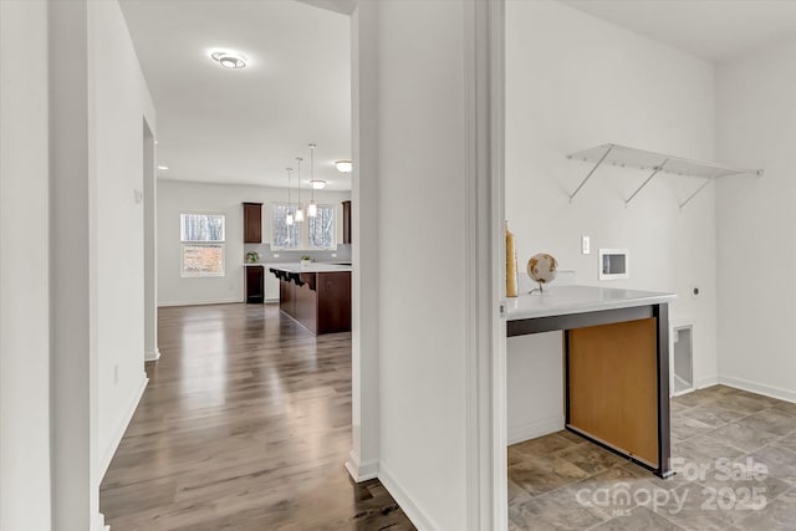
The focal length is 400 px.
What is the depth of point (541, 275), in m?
2.145
